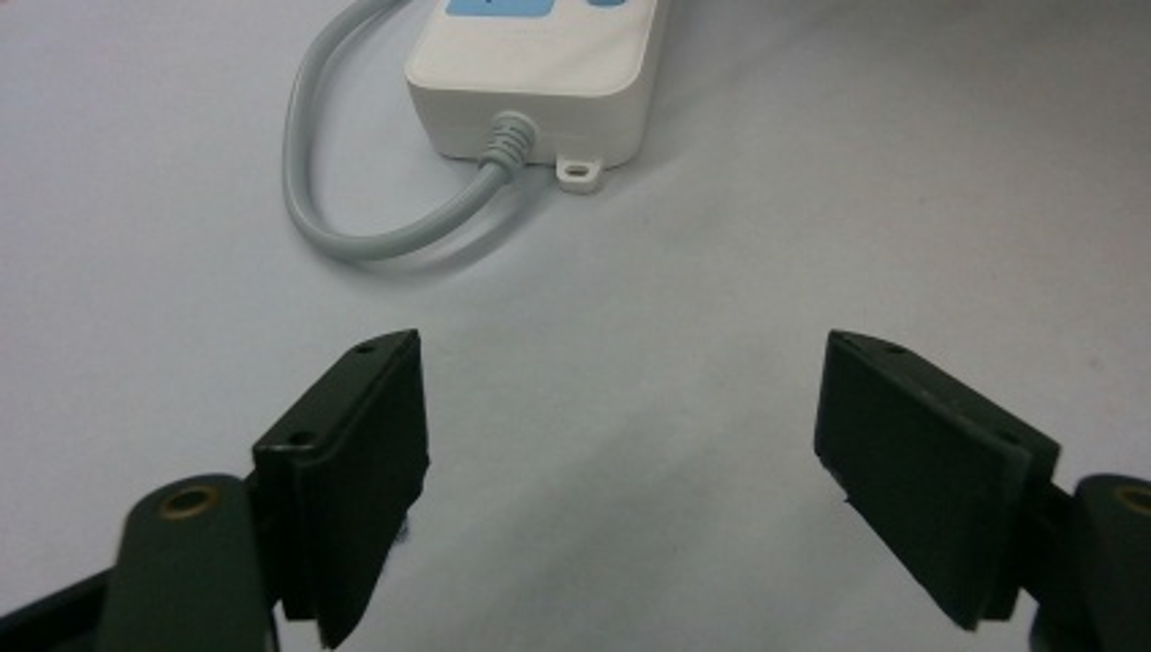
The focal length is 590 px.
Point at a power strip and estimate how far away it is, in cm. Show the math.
Location: (552, 61)
Edges: (413, 96), (650, 96)
Apparent span = 650 - 413 = 237 px
Physical span ~ 6.8 cm
Distance = focal length * physical span / apparent span = 590 * 6.8 / 237 = 16.9 cm
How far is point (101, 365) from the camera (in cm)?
16.6
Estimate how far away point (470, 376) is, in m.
0.151
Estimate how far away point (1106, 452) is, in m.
0.124
